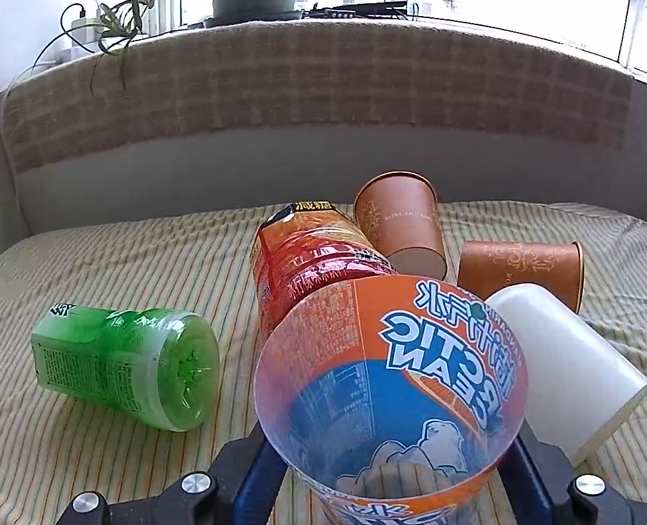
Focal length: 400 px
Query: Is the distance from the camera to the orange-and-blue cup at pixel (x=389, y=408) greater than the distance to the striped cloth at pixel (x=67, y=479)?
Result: nope
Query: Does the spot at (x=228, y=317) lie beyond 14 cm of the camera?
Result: yep
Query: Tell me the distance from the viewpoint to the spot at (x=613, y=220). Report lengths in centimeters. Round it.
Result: 39
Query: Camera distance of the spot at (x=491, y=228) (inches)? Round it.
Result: 15
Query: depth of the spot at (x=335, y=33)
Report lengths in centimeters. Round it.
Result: 41
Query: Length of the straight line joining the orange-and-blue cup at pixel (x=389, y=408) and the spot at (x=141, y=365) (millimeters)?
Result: 121
